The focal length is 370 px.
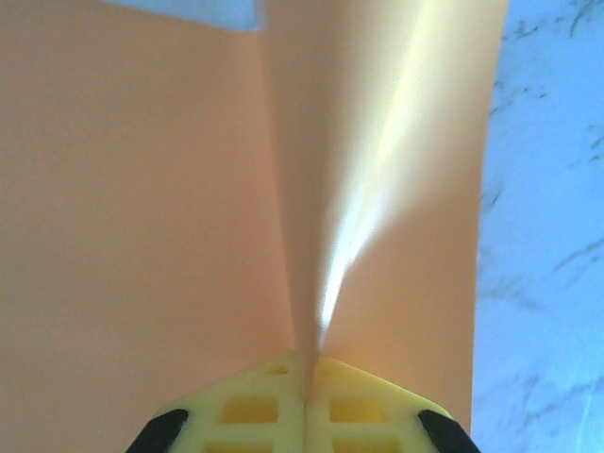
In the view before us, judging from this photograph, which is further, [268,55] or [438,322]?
[438,322]

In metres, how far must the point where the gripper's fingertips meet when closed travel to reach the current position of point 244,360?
0.04

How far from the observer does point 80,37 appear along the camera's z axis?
0.313 feet

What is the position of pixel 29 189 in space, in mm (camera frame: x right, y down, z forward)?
(-80, -12, 108)

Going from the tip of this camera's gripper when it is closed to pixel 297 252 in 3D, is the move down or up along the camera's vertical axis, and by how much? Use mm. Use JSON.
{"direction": "up", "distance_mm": 29}

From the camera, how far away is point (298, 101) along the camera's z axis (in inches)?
3.99

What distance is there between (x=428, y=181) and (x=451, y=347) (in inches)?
2.37

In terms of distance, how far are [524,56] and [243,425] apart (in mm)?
110

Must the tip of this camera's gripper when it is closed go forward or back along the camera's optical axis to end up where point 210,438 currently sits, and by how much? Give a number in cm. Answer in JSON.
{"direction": "back", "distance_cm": 3.5}

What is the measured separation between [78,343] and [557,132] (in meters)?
0.16

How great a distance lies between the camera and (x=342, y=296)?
4.68 inches

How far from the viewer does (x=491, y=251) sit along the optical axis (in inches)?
4.59

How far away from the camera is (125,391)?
0.435ft

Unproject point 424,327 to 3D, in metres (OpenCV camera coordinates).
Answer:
(0.041, 0.033, 0.124)

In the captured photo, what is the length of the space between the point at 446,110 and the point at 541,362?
97 mm

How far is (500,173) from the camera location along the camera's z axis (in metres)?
0.11

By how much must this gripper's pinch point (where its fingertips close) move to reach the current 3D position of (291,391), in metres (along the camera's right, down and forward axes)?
(-0.003, -0.005, -0.023)

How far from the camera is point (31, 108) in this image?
0.10 m

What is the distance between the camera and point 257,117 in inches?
4.02

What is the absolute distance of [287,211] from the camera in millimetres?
111

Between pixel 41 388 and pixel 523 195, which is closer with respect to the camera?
pixel 523 195

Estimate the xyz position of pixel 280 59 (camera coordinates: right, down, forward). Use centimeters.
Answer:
(-0.6, -4.5, 9.8)

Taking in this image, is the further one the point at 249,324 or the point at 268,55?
the point at 249,324

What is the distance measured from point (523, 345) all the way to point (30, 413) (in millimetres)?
180

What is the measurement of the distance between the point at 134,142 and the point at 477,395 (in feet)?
0.48
